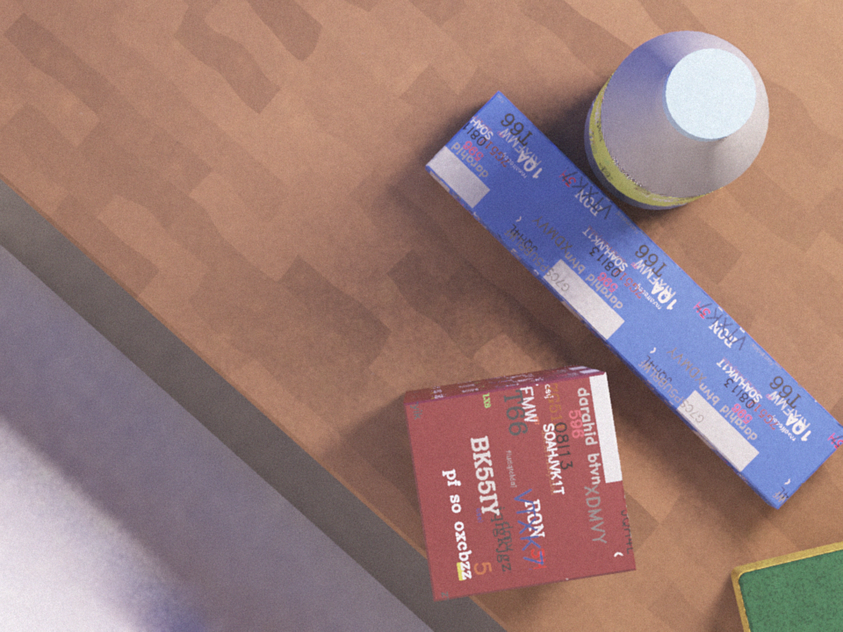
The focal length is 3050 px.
Operator: What's the depth of the box at (637,300) in this frame? Tell me briefly.
Robot: The box at (637,300) sits about 1.21 metres away.
Operator: What's the camera depth reading for the bottle at (676,120)? Tell me briefly.
Robot: The camera is 1.02 metres from the bottle at (676,120).
Operator: What is the distance between the camera and the point at (508,103)? Tell me briefly.
Robot: It's about 1.21 metres away.
Operator: distance camera the point at (454,489)
Tell me briefly.
Robot: The depth is 1.05 metres.
Operator: Checking: how far is the point at (38,383) from my camera right now? Tell me briefly.
Robot: The point at (38,383) sits about 1.60 metres away.
Operator: If you measured from the camera, would the point at (791,523) or the point at (139,348) be closer? Tell me briefly.
Robot: Pretty sure it's the point at (791,523).
Operator: Tell me the distance from the viewpoint to the point at (559,288). Tell me briefly.
Robot: 1.21 metres, roughly.
